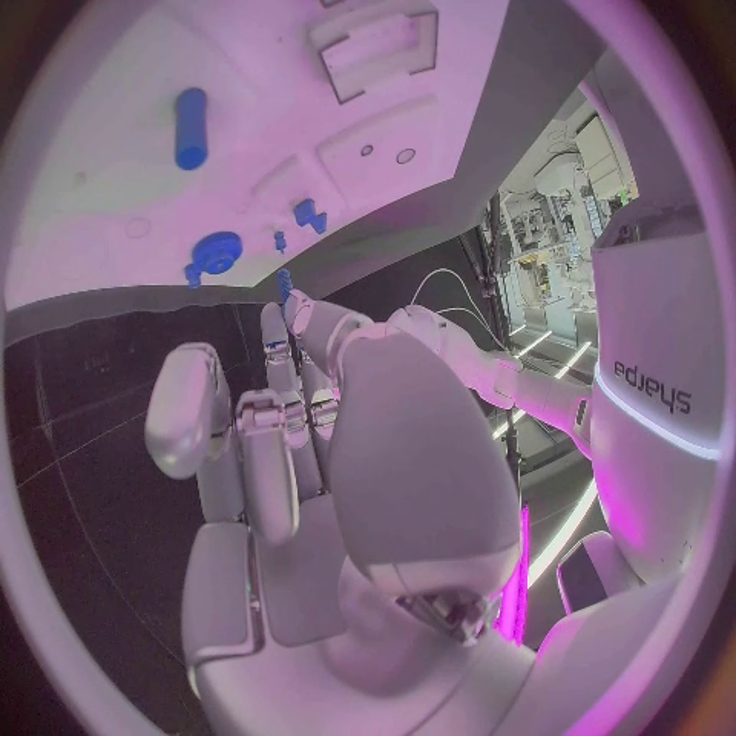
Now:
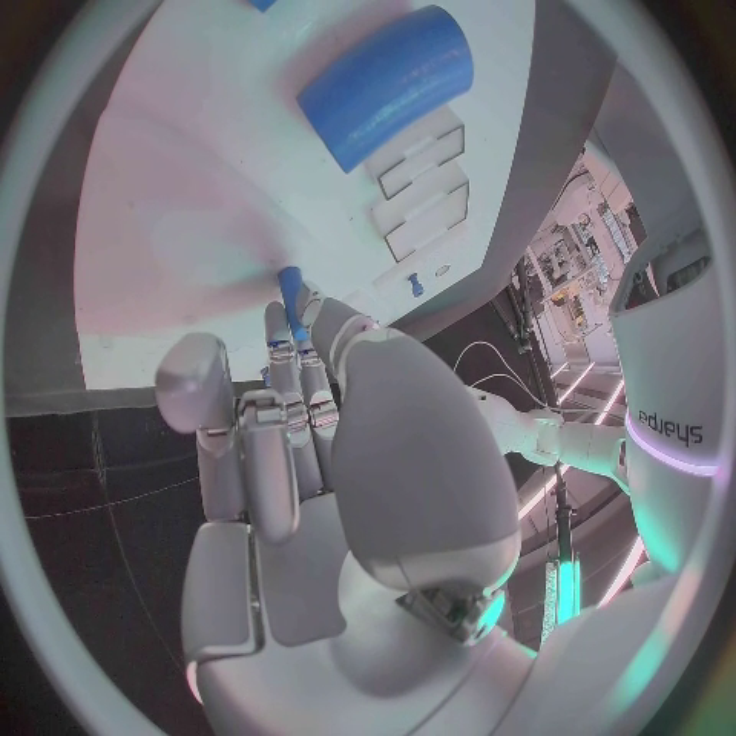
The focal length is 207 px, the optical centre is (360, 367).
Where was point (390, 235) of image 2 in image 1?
[330, 54]
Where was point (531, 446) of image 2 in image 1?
[488, 386]
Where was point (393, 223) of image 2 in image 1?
[335, 40]
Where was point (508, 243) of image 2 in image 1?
[486, 158]
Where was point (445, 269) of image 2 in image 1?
[409, 156]
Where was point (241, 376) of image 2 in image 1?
[165, 274]
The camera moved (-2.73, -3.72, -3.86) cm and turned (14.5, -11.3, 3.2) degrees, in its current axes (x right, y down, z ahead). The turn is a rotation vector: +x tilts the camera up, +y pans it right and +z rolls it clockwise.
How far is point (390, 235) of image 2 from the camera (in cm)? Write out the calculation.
Match in image 1: (330, 54)
Lens distortion: too large to triangulate
Depth by eye: about 12.8 cm
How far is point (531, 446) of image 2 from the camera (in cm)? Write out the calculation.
Match in image 1: (488, 386)
Lens distortion: too large to triangulate
Depth by eye: about 40.6 cm
